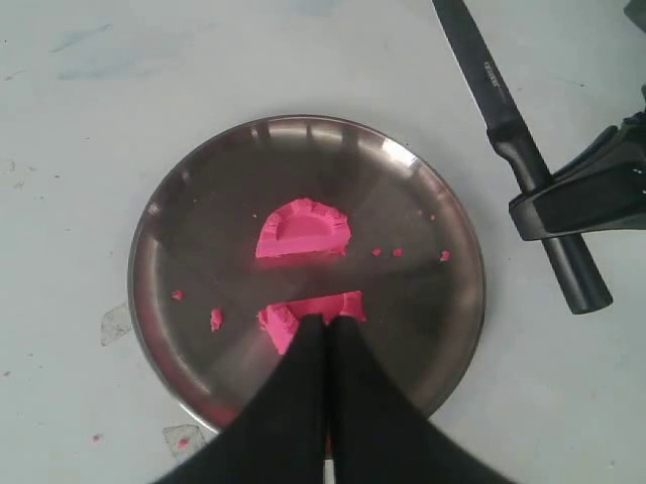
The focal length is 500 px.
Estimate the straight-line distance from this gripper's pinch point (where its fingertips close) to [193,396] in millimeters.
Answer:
236

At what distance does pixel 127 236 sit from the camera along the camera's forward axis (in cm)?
37.2

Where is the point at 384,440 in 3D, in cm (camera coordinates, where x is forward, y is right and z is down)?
(6.9, 0.8, 3.0)

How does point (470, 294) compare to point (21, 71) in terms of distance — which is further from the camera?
point (21, 71)

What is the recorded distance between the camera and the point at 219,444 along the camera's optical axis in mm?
68

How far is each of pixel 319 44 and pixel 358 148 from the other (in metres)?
0.124

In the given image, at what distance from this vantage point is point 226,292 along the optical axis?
0.361 m

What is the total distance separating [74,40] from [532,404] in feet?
1.561

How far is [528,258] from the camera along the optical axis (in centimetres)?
40.6

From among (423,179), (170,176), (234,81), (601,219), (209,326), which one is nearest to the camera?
(601,219)

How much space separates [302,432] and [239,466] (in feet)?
0.038

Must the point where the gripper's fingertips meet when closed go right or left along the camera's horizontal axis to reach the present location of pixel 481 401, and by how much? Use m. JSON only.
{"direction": "right", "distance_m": 0.111}

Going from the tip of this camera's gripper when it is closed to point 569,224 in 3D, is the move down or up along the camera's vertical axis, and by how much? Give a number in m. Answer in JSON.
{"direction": "up", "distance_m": 0.030}

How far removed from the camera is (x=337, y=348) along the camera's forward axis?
0.318 feet

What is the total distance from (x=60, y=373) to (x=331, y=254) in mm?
201

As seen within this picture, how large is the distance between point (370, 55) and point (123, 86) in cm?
22.7

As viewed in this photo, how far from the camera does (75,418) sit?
0.317m

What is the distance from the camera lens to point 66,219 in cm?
37.2

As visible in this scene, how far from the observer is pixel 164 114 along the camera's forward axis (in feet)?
1.383

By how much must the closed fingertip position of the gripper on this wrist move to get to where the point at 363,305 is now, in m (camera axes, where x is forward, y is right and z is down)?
(0.250, 0.029, 0.032)

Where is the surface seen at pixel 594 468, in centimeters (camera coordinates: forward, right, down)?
(34.5, 18.7, 17.1)

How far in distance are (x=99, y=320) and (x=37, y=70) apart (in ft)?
0.751

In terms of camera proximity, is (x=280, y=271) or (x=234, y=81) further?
(x=234, y=81)

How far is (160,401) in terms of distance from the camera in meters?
0.327

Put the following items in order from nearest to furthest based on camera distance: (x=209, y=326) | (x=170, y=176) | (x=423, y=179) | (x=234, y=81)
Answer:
1. (x=209, y=326)
2. (x=170, y=176)
3. (x=423, y=179)
4. (x=234, y=81)

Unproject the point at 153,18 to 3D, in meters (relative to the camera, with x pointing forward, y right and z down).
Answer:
(0.464, -0.156, -0.186)

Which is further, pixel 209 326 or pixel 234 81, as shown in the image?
pixel 234 81
